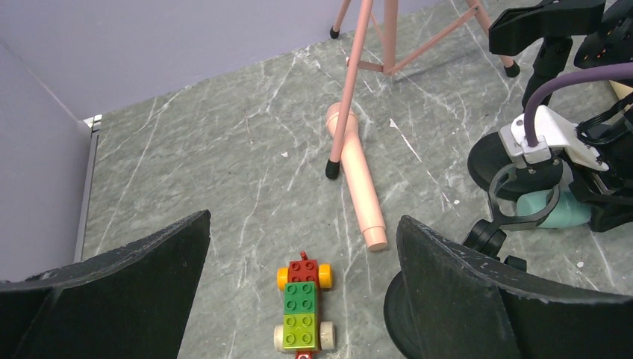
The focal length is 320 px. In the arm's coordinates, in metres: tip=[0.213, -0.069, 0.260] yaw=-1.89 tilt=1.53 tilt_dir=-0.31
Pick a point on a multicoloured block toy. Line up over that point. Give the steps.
Multicoloured block toy: at (304, 336)
Going straight down, the gripper lands at: (342, 336)
Error right in the picture: about -0.034 m
Error up in the picture: about -0.009 m
Picture right, in the arm's axes = (cos(yaw), sin(yaw)) = (cos(-1.89), sin(-1.89)) = (-0.314, -0.949)
Picture up, in the arm's axes = (-sin(yaw), cos(yaw)) = (0.949, -0.314)
Move = error right * picture right + error up * picture up = -0.034 * (-0.314, -0.949) + (-0.009) * (0.949, -0.314) = (0.002, 0.035) m
New position = tip + move = (0.213, -0.069) + (0.002, 0.035) = (0.215, -0.034) m
Distance to move = sqrt(0.002^2 + 0.035^2) = 0.035 m
Lined up already (within 0.02 m)? 0.035 >= 0.02, so no
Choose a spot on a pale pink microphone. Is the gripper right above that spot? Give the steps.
Pale pink microphone: at (352, 156)
Going straight down, the gripper lands at: (342, 336)
Error right in the picture: about 0.024 m
Error up in the picture: about 0.220 m
Picture right, in the arm's axes = (cos(yaw), sin(yaw)) = (cos(-1.89), sin(-1.89)) = (-0.314, -0.949)
Picture up, in the arm's axes = (-sin(yaw), cos(yaw)) = (0.949, -0.314)
Move = error right * picture right + error up * picture up = 0.024 * (-0.314, -0.949) + 0.220 * (0.949, -0.314) = (0.201, -0.092) m
New position = tip + move = (0.213, -0.069) + (0.201, -0.092) = (0.414, -0.161) m
Distance to move = sqrt(0.201^2 + (-0.092)^2) = 0.221 m
Lined up (within 0.02 m)? 0.221 >= 0.02, so no
